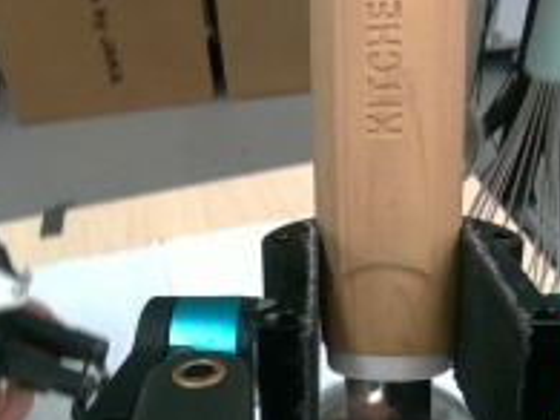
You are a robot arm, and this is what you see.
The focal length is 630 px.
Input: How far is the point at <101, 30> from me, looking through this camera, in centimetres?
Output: 185.8 centimetres
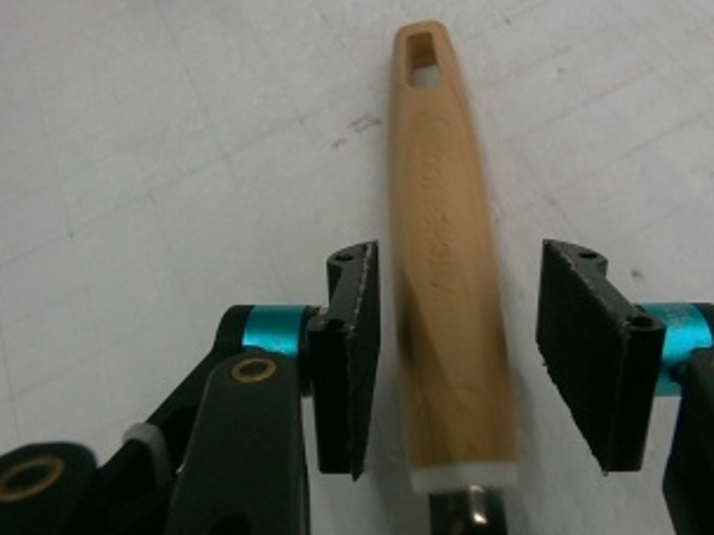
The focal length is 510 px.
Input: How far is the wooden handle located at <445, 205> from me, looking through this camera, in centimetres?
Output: 9.8 centimetres
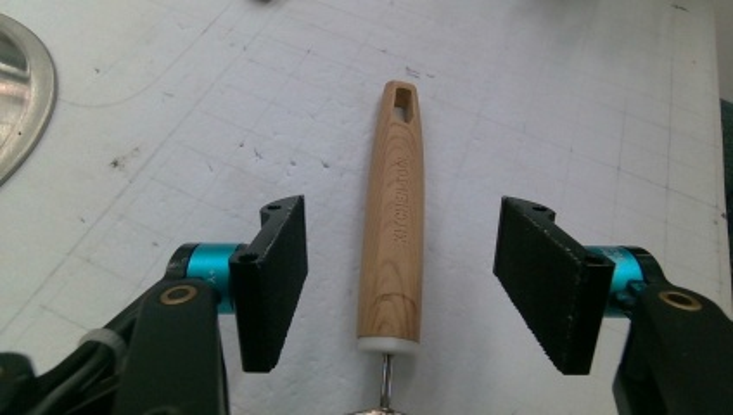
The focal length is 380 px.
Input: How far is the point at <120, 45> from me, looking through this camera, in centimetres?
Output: 19.2 centimetres
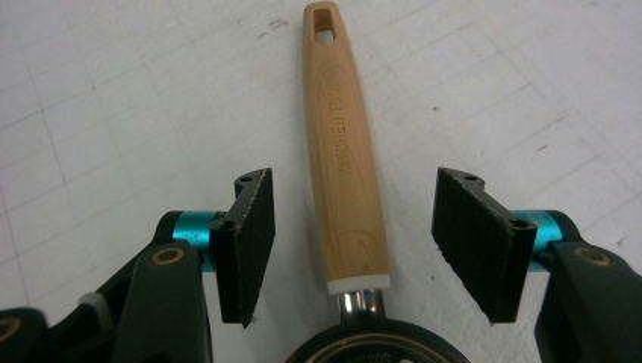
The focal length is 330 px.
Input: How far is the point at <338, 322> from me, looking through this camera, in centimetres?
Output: 11.4 centimetres
